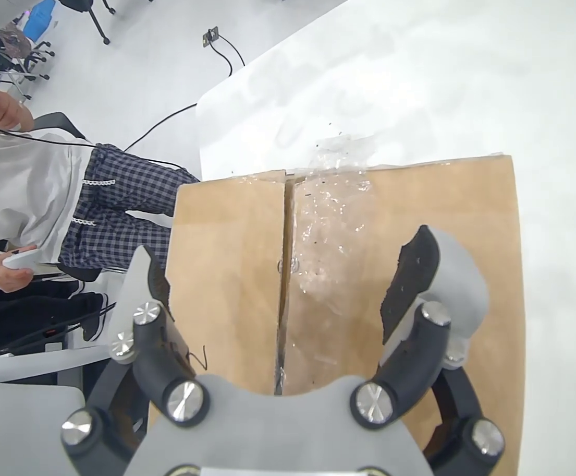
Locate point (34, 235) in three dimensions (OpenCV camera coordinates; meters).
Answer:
(-0.691, -0.005, 0.637)

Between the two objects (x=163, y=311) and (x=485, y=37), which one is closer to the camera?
(x=163, y=311)

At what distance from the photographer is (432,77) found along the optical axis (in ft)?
0.967

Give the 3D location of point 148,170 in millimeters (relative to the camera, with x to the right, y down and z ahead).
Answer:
(-402, -192, 692)

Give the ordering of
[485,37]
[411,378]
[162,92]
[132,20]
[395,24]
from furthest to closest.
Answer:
[132,20], [162,92], [395,24], [485,37], [411,378]

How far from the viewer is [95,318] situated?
1358mm

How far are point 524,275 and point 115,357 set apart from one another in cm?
31.8

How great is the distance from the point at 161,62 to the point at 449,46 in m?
1.903

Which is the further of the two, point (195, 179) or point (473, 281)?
point (195, 179)

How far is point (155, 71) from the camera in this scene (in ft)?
5.183

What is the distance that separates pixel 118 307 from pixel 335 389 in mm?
80

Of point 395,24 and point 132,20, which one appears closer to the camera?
point 395,24

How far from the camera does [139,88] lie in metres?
1.620

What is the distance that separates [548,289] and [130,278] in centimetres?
32.9

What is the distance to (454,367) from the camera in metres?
0.074

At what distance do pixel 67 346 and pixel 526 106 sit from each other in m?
2.201

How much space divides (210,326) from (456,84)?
37.5 cm

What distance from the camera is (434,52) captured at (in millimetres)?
297

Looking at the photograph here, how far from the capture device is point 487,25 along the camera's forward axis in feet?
0.887

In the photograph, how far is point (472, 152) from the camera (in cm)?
26.5

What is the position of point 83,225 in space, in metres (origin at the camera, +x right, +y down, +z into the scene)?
(-0.575, -0.034, 0.672)

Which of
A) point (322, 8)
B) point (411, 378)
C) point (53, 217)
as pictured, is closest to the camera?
point (411, 378)

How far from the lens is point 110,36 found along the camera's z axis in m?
1.942
